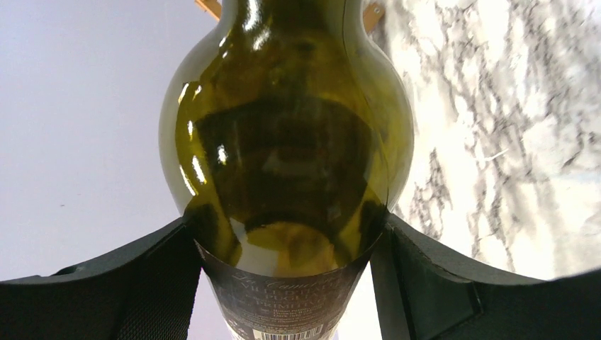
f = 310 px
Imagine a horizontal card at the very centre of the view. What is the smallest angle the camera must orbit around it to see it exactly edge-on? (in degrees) about 17°
